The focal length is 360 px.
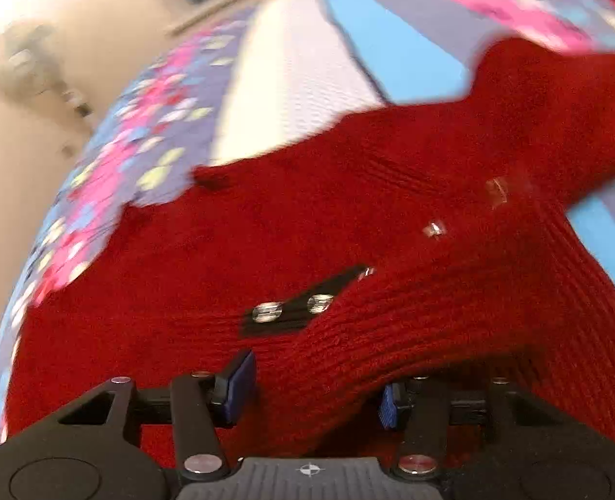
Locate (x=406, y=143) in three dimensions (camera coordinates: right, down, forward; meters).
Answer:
(0.074, -0.080, 0.258)

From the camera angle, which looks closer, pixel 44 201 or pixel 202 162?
pixel 202 162

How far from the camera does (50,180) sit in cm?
146.7

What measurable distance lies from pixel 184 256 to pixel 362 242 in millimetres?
150

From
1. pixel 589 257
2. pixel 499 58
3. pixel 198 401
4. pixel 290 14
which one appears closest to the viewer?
pixel 198 401

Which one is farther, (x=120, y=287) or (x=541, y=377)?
(x=120, y=287)

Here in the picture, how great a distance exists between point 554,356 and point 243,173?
0.28 meters

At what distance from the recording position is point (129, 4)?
52.98 inches

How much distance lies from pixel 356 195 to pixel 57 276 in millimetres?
426

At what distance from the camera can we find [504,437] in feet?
0.19

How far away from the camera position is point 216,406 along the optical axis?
90 mm

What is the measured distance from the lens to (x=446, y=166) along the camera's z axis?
0.23 meters

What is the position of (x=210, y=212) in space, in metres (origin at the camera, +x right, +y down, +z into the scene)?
(-0.084, -0.033, 0.308)

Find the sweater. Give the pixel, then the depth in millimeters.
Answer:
(363, 219), 234 millimeters

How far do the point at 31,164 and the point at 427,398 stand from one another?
192.7cm

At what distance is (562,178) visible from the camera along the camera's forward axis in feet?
0.58

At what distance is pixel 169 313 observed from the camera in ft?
0.84

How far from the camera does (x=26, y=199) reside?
4.256 feet
